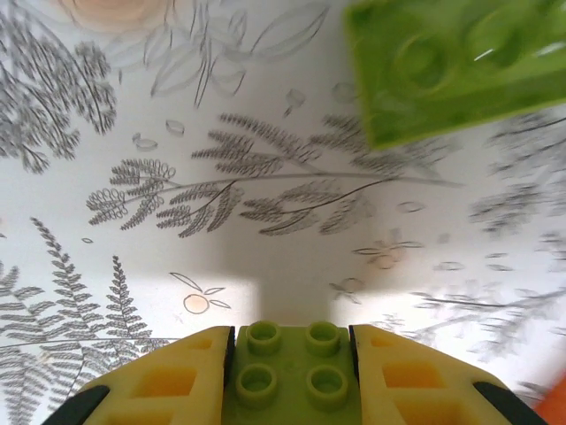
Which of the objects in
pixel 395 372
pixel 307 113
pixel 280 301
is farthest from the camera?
pixel 280 301

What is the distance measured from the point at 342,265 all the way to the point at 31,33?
10.8cm

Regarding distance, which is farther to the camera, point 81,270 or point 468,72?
point 81,270

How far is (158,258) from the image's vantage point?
11.2 cm

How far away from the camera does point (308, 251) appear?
10.6 centimetres

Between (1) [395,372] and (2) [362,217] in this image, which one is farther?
(2) [362,217]

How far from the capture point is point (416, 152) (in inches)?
3.70

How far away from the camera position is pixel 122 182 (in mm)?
104

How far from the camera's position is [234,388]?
3.25 inches

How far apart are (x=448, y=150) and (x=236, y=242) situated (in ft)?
0.218

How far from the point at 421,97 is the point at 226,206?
0.060 metres

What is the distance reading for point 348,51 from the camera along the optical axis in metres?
0.087

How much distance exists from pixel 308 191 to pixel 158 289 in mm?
60

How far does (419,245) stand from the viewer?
103 millimetres

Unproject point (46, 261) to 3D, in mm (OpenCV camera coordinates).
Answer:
(-81, 17, 115)

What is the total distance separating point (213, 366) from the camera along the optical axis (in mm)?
72

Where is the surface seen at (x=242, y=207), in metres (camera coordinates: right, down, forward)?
(-0.013, -0.001, 0.103)

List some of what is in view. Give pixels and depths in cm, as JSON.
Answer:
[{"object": "small lime-green plastic brick", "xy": [292, 359], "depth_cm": 8.9}]
